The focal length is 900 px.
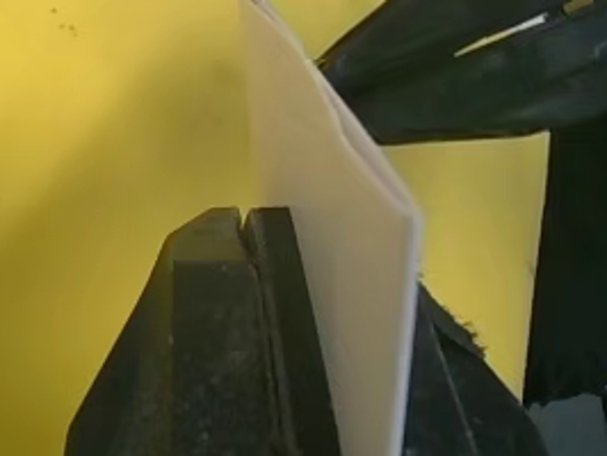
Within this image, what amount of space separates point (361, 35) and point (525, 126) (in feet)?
0.096

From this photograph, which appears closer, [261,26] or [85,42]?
[261,26]

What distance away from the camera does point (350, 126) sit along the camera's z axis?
0.073 meters

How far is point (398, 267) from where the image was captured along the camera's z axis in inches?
2.44

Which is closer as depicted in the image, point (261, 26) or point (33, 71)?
point (261, 26)

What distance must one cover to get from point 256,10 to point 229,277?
1.80 inches

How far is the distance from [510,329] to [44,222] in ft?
0.454

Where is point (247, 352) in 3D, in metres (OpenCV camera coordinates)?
(-0.004, 0.009, 0.067)

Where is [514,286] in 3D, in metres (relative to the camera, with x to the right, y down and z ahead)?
(0.058, 0.016, 0.262)

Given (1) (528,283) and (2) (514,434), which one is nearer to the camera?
(2) (514,434)

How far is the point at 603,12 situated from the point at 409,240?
3.39 inches

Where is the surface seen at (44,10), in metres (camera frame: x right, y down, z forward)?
(-0.056, -0.047, 0.187)

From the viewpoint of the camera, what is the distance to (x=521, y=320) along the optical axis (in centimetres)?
25.5

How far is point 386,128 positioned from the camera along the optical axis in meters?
0.137

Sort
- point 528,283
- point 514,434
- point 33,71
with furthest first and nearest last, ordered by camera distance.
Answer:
point 528,283 → point 33,71 → point 514,434

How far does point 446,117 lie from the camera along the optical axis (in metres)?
0.132

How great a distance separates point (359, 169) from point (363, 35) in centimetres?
8.1

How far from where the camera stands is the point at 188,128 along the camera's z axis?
0.654 feet

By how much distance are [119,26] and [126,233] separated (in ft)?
0.193

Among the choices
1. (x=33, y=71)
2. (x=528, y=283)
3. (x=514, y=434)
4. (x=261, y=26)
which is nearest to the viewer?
(x=514, y=434)

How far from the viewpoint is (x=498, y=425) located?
0.222ft

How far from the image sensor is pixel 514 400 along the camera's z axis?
0.229 feet

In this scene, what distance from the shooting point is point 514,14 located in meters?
0.131
